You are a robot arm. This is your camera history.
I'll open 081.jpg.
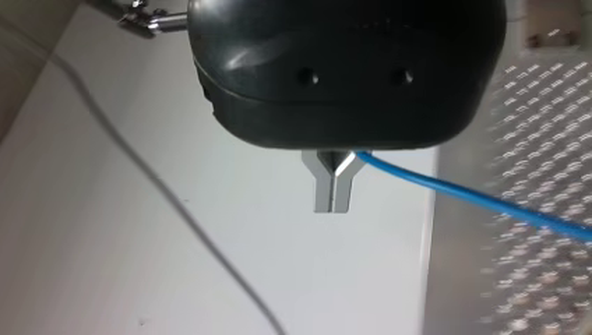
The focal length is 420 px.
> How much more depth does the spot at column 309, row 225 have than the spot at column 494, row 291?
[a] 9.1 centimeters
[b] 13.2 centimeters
[a] 9.1 centimeters
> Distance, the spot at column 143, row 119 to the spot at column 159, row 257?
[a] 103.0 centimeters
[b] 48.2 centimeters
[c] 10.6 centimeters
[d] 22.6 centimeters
[d] 22.6 centimeters
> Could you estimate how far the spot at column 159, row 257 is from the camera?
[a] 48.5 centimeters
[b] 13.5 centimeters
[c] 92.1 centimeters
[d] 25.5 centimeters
[a] 48.5 centimeters
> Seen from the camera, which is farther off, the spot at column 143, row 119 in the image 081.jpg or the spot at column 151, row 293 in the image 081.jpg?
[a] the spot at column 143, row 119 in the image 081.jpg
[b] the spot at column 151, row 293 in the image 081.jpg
[a] the spot at column 143, row 119 in the image 081.jpg
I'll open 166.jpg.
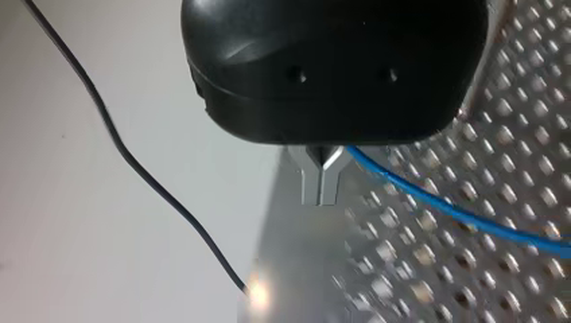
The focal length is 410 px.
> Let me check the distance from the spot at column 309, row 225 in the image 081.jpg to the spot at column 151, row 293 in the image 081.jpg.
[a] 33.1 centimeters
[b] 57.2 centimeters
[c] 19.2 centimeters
[c] 19.2 centimeters
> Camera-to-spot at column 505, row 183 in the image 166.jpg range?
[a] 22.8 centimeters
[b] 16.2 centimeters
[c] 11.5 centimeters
[a] 22.8 centimeters
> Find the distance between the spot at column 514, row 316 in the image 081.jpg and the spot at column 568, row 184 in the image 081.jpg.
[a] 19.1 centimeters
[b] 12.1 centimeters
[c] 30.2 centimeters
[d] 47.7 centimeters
[b] 12.1 centimeters
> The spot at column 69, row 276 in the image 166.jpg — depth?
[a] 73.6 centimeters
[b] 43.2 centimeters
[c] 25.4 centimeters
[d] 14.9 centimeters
[c] 25.4 centimeters
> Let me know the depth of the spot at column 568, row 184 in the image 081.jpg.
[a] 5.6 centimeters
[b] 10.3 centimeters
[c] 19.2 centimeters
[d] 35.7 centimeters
[d] 35.7 centimeters
